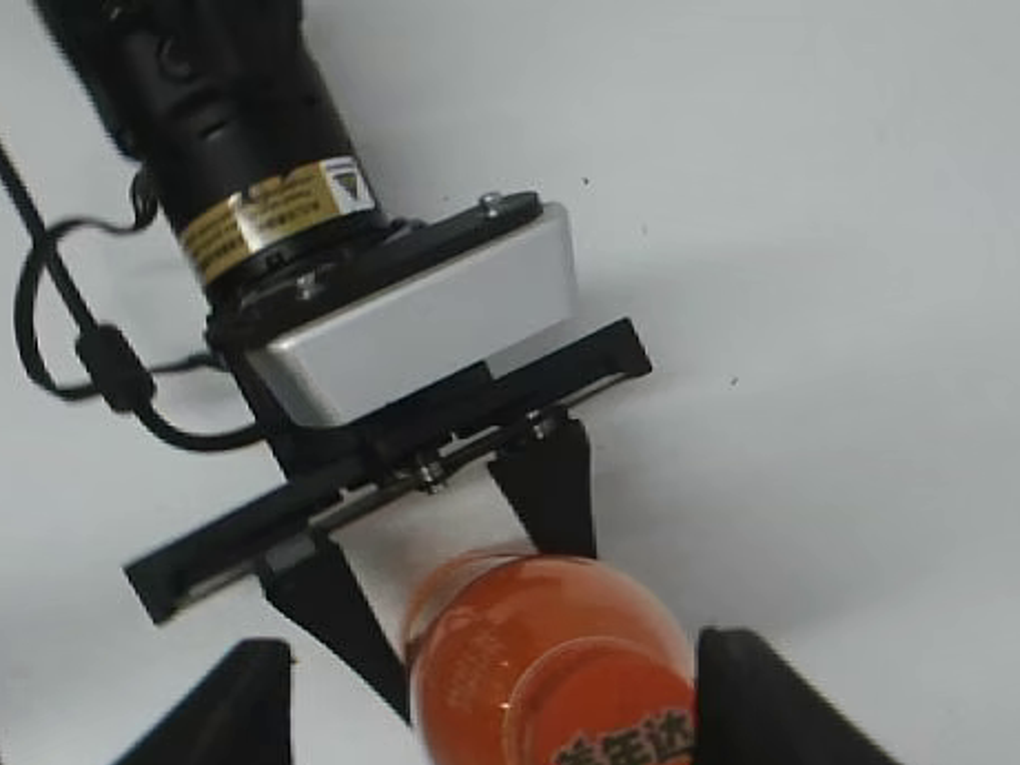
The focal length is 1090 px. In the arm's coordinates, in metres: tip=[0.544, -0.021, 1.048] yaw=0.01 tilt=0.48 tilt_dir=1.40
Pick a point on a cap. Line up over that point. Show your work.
Cap: pixel (610, 748)
Spot straight below the gripper: (453, 648)
Offset right in the picture ≈ 0.020 m
Offset up in the picture ≈ -0.010 m
Picture right, in the arm's axes = (cos(yaw), sin(yaw)) = (cos(0.01), sin(0.01)) = (1.000, 0.010)
Picture up, in the arm's axes = (-sin(yaw), cos(yaw)) = (-0.010, 1.000)
Move = offset right × picture right + offset up × picture up = 0.020 × (1.000, 0.010) + (-0.010) × (-0.010, 1.000) = (0.020, -0.010) m
Target = tip + move = (0.544, -0.021) + (0.020, -0.010) = (0.564, -0.031) m
Distance to move = √(0.020² + (-0.010)²) = 0.022 m
Lined up before moving (within 0.02 m)? 0.022 ≥ 0.02, so no
